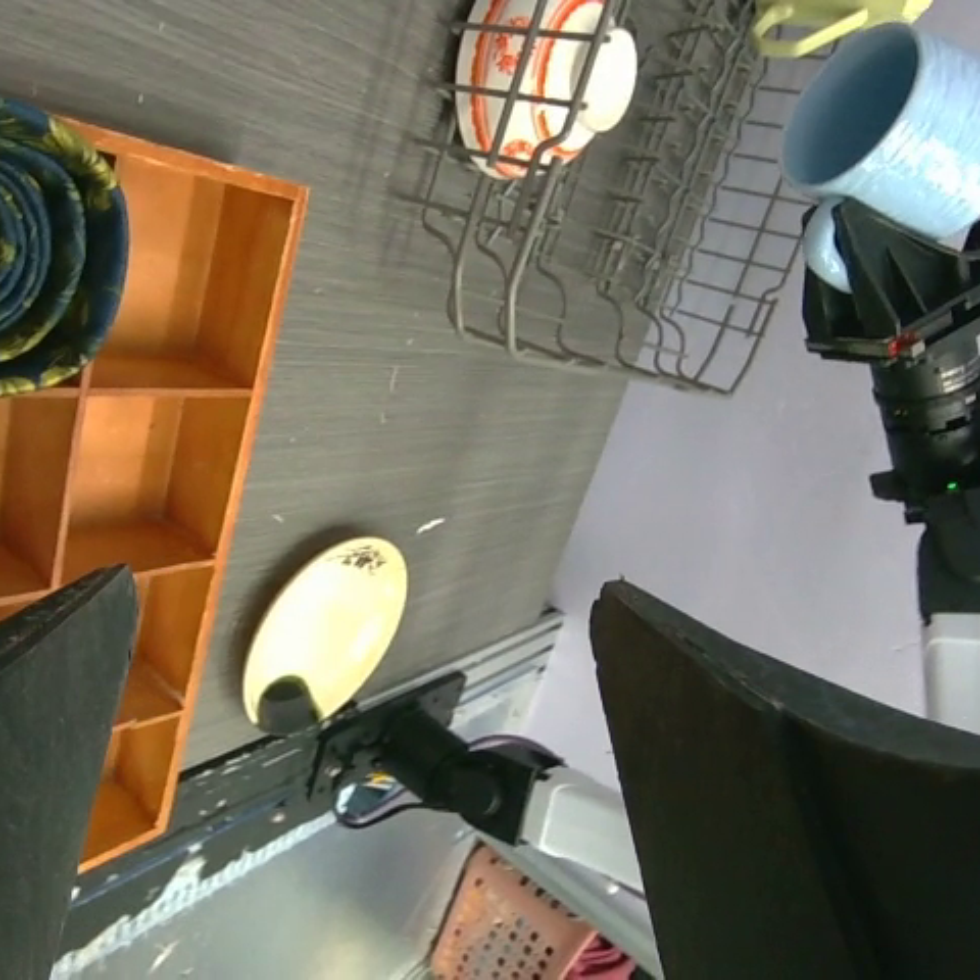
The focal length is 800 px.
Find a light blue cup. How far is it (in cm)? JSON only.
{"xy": [907, 127], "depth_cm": 40.4}
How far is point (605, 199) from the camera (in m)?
0.603
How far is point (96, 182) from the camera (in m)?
0.248
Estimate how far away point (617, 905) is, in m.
0.909
